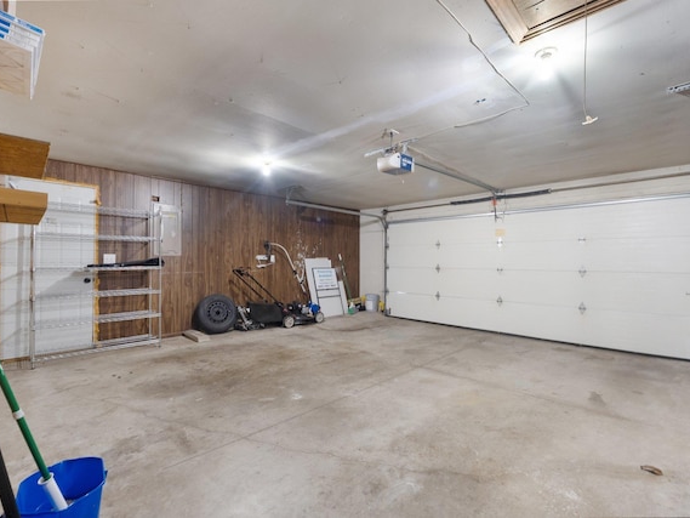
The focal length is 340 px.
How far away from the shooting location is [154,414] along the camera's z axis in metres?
2.73

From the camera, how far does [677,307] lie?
4177 mm

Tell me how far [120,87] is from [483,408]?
381 centimetres

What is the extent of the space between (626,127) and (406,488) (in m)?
3.68

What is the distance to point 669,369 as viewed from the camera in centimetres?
377

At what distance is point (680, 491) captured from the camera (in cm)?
170

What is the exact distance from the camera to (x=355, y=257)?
841 centimetres

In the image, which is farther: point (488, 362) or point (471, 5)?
point (488, 362)

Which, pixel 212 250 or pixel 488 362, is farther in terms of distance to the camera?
pixel 212 250

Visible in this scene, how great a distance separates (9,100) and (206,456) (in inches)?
126

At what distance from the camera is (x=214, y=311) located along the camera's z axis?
566cm

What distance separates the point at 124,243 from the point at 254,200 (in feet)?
7.35

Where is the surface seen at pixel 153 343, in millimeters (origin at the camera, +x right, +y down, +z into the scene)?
(-2748, 1223, 4985)

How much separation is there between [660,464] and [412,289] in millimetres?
5274

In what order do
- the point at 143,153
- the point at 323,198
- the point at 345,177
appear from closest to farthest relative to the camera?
the point at 143,153 → the point at 345,177 → the point at 323,198

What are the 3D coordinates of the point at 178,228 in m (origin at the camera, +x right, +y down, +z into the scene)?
(-2.66, -0.49, 5.55)

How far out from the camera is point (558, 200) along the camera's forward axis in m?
5.21

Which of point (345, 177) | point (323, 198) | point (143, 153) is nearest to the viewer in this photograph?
point (143, 153)

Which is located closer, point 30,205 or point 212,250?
point 30,205

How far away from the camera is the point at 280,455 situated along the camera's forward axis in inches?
84.1

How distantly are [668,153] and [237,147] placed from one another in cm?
503

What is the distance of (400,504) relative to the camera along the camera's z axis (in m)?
1.69

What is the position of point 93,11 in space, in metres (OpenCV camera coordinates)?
(-1.32, -1.31, 1.84)
